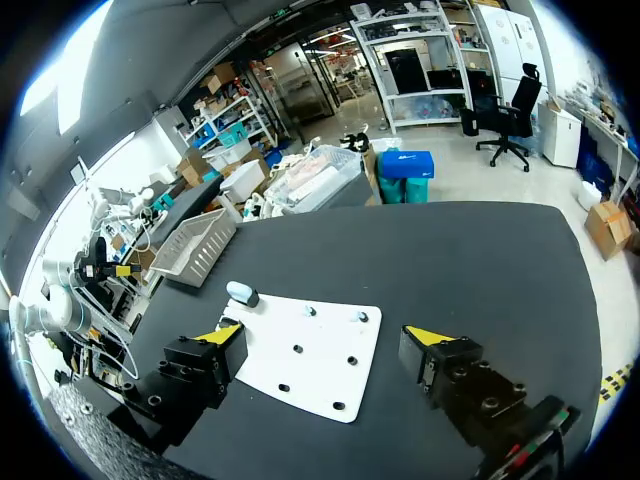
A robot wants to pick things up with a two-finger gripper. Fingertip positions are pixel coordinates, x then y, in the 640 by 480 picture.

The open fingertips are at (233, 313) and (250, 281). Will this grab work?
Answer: Yes

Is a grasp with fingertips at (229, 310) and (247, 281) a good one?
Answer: Yes

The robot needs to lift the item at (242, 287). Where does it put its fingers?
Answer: [[240, 309], [252, 287]]

